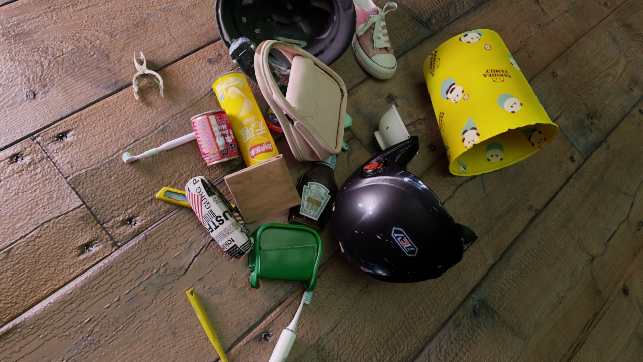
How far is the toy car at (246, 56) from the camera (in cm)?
90.7
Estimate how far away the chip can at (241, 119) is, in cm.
89.1
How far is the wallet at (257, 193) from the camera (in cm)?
84.0
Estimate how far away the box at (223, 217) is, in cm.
79.9
